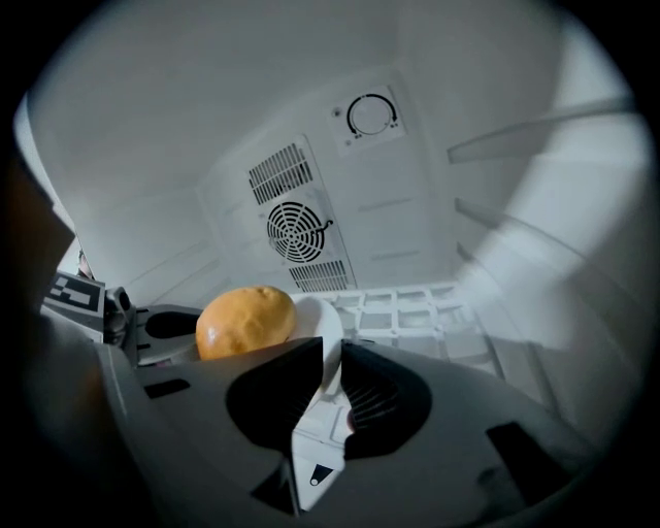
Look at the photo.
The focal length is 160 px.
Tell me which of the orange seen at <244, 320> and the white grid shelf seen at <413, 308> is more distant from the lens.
The white grid shelf.
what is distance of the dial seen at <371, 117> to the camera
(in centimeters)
11.1 cm.
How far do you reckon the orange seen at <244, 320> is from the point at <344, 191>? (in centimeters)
14.9 cm.
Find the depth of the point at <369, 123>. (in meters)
0.114 m.
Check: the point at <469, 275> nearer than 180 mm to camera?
Yes.
